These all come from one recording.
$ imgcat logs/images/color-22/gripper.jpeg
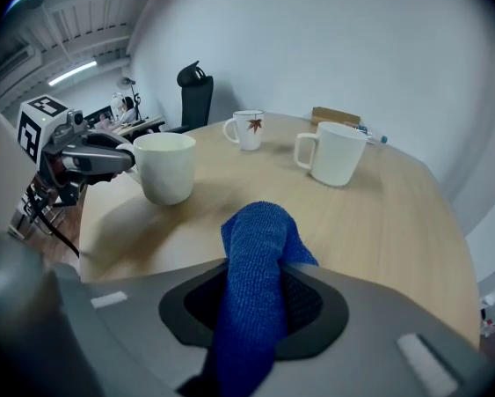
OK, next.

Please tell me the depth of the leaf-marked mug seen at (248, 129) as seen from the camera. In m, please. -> 0.286
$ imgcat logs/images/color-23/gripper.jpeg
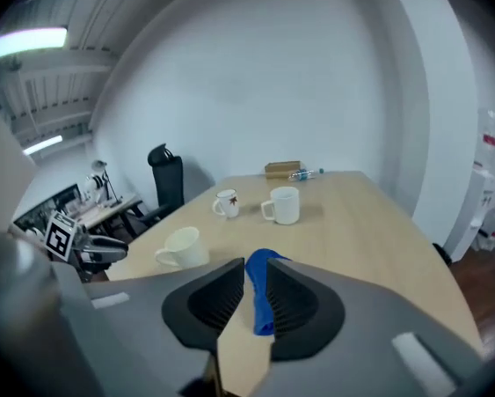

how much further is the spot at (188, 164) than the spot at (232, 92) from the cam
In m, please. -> 0.427
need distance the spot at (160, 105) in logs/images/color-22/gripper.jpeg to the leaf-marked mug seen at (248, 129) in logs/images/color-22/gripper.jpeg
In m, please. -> 2.576
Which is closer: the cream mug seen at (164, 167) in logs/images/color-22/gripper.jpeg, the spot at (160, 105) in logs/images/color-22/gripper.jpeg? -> cream mug seen at (164, 167) in logs/images/color-22/gripper.jpeg
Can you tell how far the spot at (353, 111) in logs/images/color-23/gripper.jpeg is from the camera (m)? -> 0.560
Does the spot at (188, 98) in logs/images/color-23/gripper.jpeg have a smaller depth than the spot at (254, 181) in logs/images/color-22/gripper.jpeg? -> no
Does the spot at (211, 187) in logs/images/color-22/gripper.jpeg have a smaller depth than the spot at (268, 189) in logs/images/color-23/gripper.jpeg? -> yes
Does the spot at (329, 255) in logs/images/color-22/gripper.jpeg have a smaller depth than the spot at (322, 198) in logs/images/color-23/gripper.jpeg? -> yes
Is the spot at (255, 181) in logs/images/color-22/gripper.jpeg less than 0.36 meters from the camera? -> yes
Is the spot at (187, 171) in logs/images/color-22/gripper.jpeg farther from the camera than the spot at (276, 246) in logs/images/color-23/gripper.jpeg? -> no
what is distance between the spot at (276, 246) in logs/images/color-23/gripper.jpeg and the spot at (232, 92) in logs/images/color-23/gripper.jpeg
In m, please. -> 0.996
